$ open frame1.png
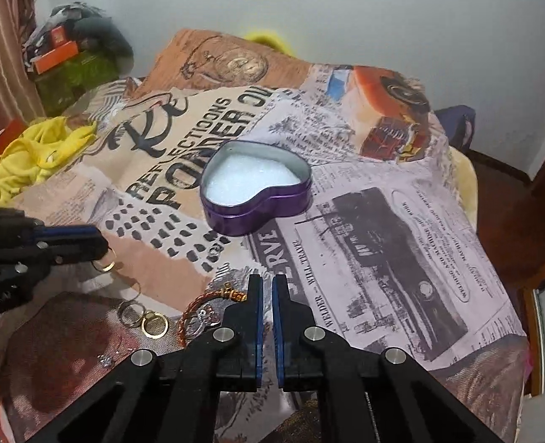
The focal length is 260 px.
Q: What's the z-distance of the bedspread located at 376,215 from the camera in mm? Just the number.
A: 227
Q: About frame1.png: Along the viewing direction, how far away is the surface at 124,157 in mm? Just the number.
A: 272
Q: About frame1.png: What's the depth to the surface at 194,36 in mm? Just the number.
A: 556
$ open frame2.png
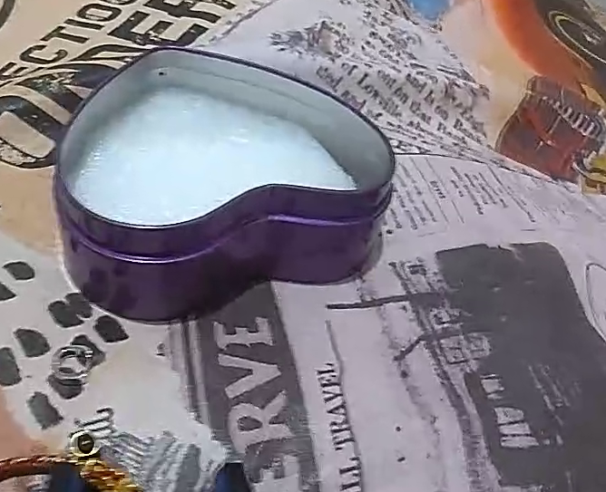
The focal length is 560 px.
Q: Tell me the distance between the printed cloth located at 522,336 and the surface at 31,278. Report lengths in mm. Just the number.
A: 150
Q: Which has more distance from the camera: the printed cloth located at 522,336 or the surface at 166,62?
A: surface at 166,62
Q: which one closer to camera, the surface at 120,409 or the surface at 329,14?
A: surface at 120,409
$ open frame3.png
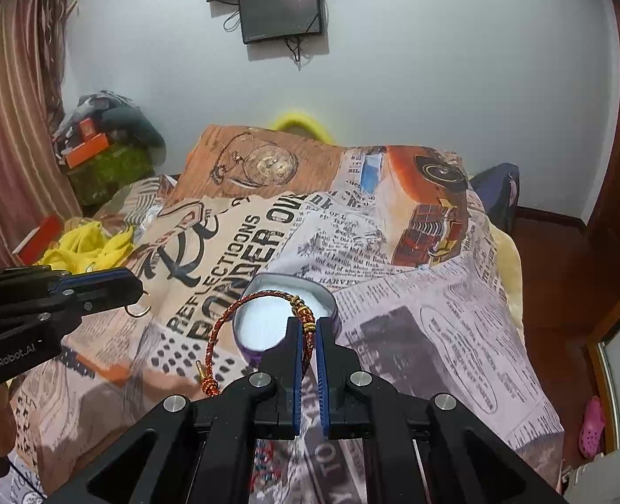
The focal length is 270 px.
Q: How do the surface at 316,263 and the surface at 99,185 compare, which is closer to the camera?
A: surface at 316,263
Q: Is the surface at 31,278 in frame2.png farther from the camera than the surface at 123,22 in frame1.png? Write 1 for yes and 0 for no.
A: 0
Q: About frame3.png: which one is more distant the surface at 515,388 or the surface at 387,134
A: surface at 387,134
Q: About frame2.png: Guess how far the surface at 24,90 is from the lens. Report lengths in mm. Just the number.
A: 196
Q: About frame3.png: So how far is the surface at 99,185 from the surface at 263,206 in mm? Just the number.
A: 1466
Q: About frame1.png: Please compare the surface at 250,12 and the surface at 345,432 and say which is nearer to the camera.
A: surface at 345,432
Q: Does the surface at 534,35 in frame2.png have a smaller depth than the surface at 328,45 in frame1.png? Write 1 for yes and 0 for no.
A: 1
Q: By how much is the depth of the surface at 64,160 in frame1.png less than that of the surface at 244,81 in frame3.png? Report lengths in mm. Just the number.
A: 792
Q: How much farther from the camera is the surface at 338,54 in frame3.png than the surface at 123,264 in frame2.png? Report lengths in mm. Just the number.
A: 923
